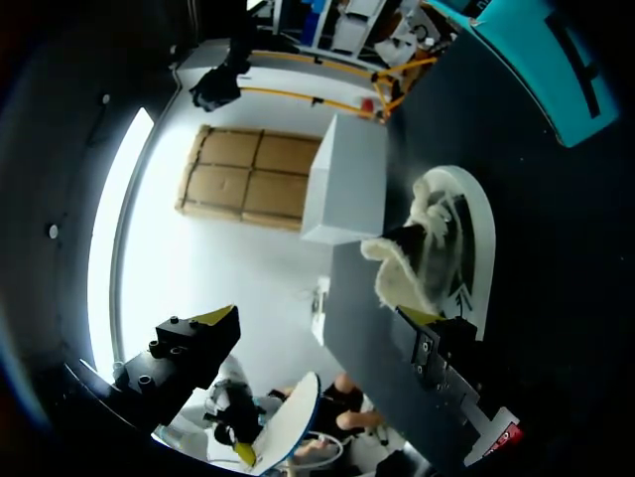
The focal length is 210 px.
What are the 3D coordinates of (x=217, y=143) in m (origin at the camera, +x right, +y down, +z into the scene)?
(-0.850, -0.787, 1.533)

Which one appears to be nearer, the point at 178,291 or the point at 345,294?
the point at 345,294

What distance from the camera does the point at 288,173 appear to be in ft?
5.174

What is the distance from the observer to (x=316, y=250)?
164.6cm

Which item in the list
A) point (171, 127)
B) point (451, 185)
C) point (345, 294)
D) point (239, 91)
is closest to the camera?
point (451, 185)

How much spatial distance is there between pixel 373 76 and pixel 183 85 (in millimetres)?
2104

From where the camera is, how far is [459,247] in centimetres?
16.9

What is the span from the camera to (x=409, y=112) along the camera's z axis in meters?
0.376

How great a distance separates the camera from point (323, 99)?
1.282m

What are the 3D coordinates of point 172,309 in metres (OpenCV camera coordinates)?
(-1.200, 0.608, 1.362)

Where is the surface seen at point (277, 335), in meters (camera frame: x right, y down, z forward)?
(-0.317, 0.786, 1.517)

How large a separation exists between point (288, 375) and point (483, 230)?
181.6 cm

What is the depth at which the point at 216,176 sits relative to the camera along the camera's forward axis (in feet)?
4.903

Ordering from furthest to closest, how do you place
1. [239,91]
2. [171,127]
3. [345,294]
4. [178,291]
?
[171,127] > [178,291] > [239,91] > [345,294]

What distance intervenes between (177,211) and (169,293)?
2.248 ft

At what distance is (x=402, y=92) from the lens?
1.663 meters

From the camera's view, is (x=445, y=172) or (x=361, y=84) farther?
(x=361, y=84)

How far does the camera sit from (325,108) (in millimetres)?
1845

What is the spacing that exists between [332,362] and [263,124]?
2.203 metres

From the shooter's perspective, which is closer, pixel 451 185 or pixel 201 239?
pixel 451 185

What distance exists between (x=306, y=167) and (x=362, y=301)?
1.329 metres

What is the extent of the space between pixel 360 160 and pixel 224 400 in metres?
0.575

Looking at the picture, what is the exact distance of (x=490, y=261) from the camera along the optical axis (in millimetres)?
162
